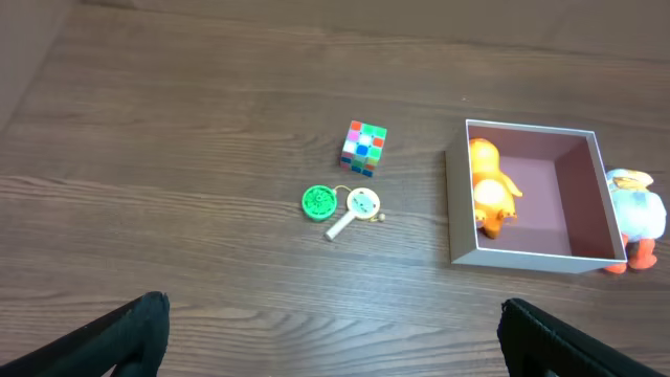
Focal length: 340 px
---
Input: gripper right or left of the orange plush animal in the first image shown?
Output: Left.
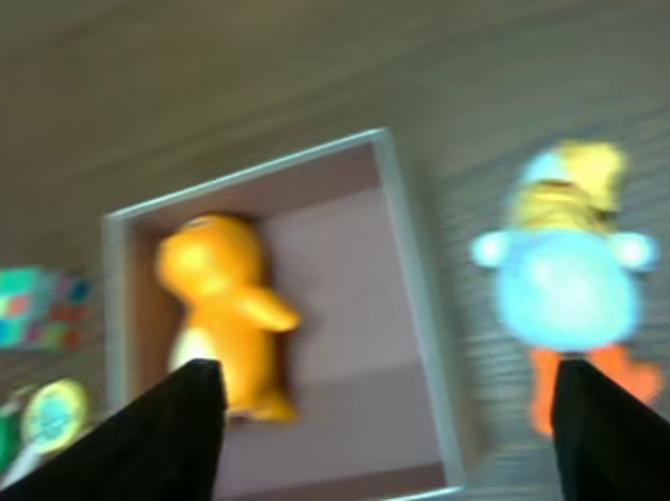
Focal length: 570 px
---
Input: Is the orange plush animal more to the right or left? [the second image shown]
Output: Left.
